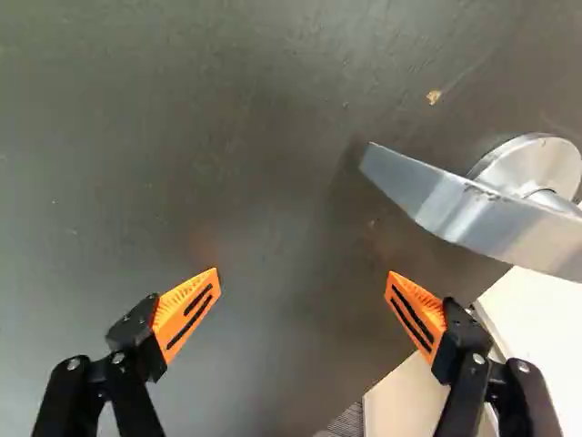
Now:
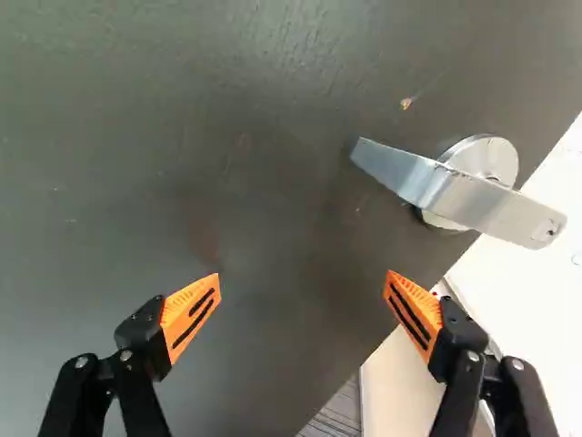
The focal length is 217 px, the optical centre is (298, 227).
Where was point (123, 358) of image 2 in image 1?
on the gripper
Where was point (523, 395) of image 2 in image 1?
on the gripper
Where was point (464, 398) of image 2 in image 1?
on the gripper
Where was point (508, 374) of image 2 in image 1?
on the gripper
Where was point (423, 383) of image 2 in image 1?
hidden
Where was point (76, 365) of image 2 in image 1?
on the gripper
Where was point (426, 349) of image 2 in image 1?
on the gripper
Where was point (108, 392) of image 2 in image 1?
on the gripper
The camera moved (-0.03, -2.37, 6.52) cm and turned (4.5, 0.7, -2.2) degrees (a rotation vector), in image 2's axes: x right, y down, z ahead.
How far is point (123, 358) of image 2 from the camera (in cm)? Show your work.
In image 1: it moves with the camera, so can't triangulate
Depth by eye: about 9.8 cm
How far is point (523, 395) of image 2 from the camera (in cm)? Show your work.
In image 1: it moves with the camera, so can't triangulate
Depth by eye: about 8.5 cm
